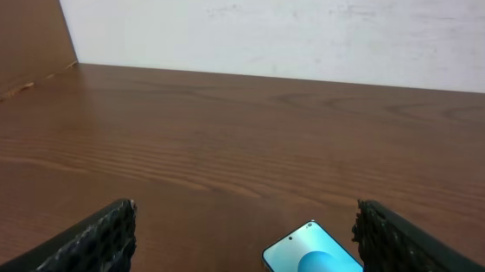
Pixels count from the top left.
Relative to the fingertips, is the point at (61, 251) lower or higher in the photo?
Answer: lower
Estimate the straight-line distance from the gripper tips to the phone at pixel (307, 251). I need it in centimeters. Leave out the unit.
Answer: 19.0
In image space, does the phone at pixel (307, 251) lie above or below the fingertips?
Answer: below
